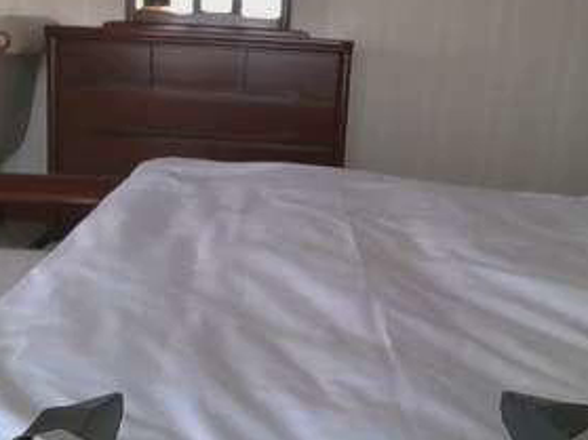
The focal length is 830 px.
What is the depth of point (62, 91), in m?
3.158
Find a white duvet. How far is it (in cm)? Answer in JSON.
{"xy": [296, 323], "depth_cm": 86.8}
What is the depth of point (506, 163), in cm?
370.0
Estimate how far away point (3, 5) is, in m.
3.532
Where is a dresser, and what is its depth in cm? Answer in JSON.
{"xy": [142, 91], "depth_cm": 315.9}
